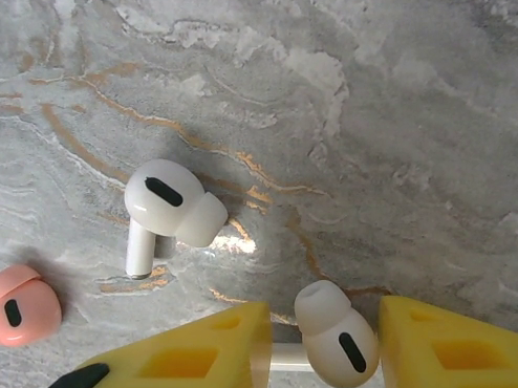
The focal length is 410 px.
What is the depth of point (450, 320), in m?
0.077
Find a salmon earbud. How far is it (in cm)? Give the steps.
Location: (20, 306)
Endpoints: (21, 345), (27, 266)
Size in pixels = √((27 - 21)² + (345 - 266)²) = 79 px
Real size ≈ 2.0 cm
Depth = focal length × real size / size in pixels = 410 × 2.0 / 79 = 10.4 cm
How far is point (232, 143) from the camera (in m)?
0.092
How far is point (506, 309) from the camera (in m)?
0.088
